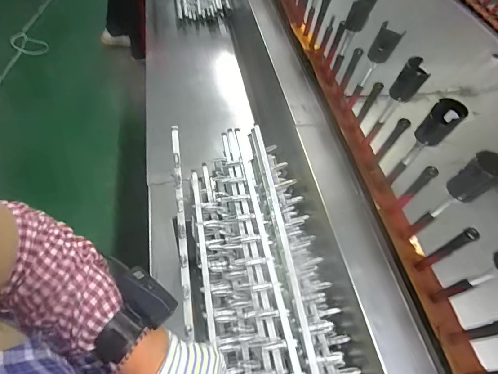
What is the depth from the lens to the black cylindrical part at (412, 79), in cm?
55.6
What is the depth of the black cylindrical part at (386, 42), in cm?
62.9
